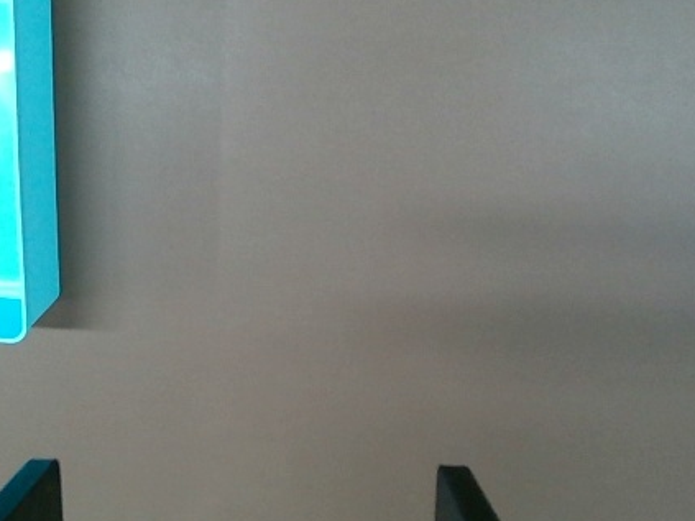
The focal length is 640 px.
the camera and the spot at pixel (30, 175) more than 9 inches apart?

yes

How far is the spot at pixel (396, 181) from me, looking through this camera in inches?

around 24.1 inches

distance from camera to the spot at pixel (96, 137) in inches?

around 23.1 inches

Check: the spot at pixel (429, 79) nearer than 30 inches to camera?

yes

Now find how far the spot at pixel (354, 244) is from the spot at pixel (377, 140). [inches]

around 4.0 inches

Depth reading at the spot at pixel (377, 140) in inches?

around 23.8 inches

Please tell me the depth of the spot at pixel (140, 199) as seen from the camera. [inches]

around 23.7 inches

